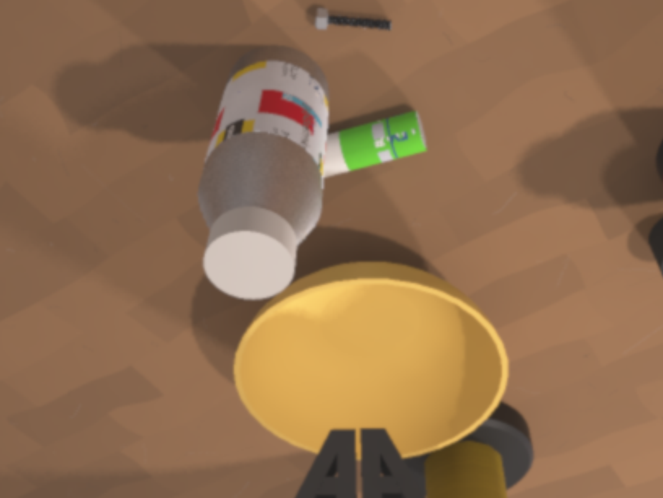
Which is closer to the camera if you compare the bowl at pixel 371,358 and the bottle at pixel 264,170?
the bottle
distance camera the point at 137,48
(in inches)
13.4 inches
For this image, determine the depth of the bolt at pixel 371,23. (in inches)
12.7 inches
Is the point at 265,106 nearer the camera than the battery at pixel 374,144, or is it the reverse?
the point at 265,106
